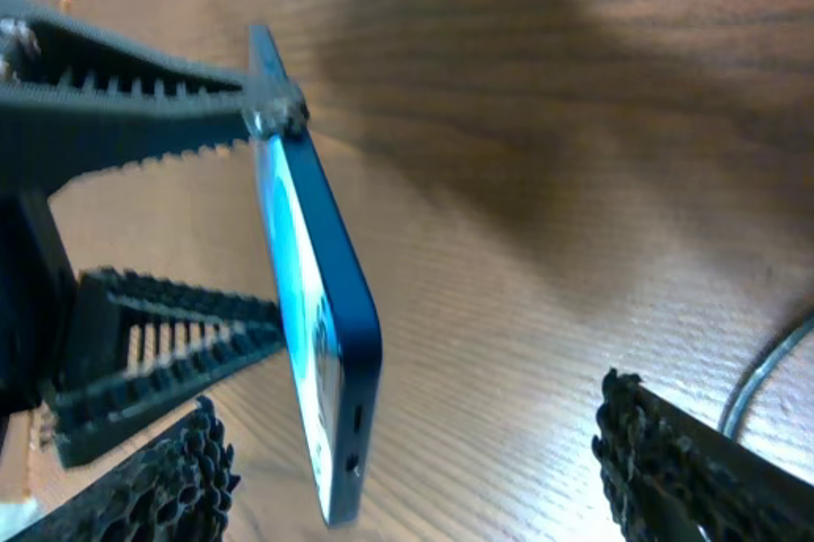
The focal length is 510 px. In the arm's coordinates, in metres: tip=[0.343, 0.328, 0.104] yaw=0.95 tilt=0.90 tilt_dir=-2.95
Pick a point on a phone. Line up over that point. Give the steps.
Phone: at (328, 306)
Spot straight below the gripper: (394, 443)
Gap right in the picture ≈ 0.001 m
Gap up in the picture ≈ 0.024 m
Picture right, in the arm's axes = (cos(yaw), sin(yaw)) = (cos(0.95), sin(0.95)) = (0.582, 0.813)
Picture up, in the arm's axes = (-sin(yaw), cos(yaw)) = (-0.813, 0.582)
Move = gap right · picture right + gap up · picture up = 0.001 · (0.582, 0.813) + 0.024 · (-0.813, 0.582) = (-0.019, 0.015) m
Goal = tip + move = (0.343, 0.328) + (-0.019, 0.015) = (0.324, 0.343) m
Distance to move = √((-0.019)² + 0.015²) = 0.024 m
Lined up before moving (within 0.02 m)? 0.024 ≥ 0.02, so no
